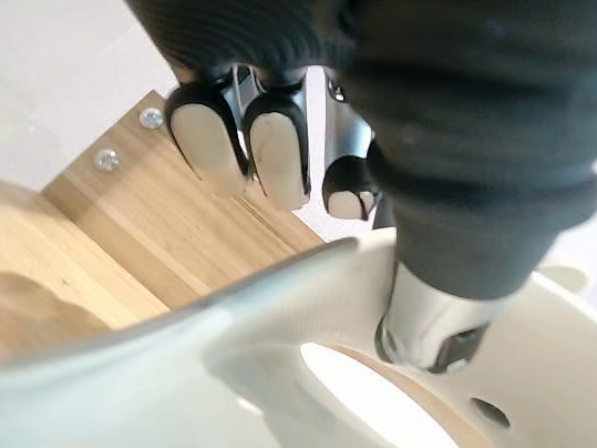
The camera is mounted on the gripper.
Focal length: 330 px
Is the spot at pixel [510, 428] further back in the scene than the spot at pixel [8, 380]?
yes
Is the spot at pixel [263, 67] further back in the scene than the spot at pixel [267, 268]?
no
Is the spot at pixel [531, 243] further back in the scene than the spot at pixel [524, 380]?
no
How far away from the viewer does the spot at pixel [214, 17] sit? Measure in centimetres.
6.4 cm
